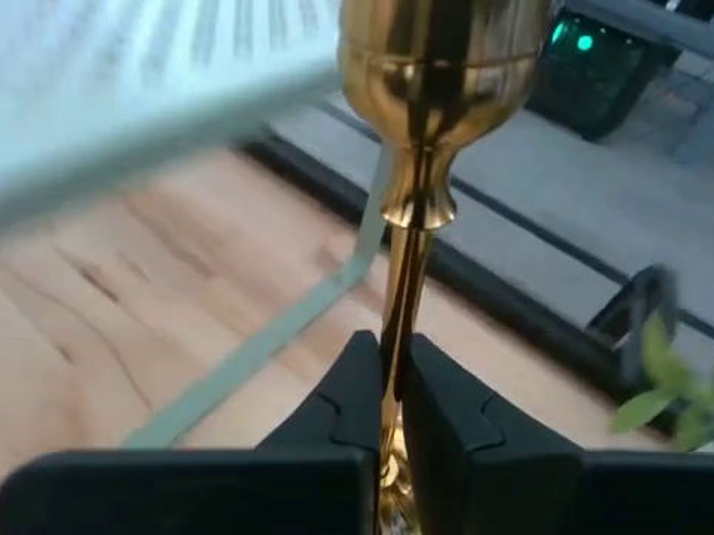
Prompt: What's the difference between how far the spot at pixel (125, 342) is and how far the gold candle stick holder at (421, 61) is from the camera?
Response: approx. 16.3 centimeters

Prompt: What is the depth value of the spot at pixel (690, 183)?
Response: approx. 247.8 centimeters

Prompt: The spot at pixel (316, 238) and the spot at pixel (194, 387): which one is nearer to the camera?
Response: the spot at pixel (194, 387)

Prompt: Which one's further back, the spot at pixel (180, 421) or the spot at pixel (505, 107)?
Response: the spot at pixel (180, 421)

